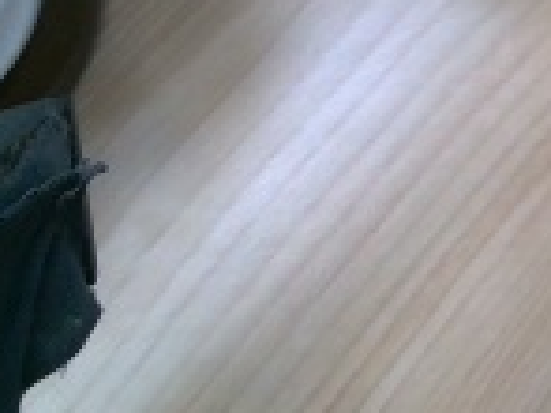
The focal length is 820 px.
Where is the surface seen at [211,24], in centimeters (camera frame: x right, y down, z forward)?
(-1.4, -4.1, 18.5)

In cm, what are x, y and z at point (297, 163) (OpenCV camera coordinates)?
(0.5, -0.9, 17.6)

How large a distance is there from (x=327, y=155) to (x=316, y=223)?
1.5cm

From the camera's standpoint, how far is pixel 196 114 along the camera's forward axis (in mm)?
178

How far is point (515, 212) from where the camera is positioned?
0.175 metres

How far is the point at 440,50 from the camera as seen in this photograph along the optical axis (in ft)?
0.611

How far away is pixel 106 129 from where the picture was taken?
0.176 m

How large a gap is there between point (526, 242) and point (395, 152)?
0.035 meters

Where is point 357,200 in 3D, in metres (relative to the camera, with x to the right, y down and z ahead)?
(0.018, -0.001, 0.174)

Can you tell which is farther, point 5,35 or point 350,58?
point 350,58

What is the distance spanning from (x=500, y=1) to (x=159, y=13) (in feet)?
0.267

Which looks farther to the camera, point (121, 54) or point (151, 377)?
point (121, 54)

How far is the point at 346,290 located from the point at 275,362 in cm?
2.0

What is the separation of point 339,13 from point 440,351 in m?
0.080

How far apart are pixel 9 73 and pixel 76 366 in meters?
0.057

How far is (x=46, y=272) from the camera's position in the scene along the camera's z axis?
88mm

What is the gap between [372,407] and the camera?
161 mm

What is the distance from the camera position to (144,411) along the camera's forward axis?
0.523 feet

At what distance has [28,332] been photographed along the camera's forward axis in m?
0.086

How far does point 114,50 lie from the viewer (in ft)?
0.596
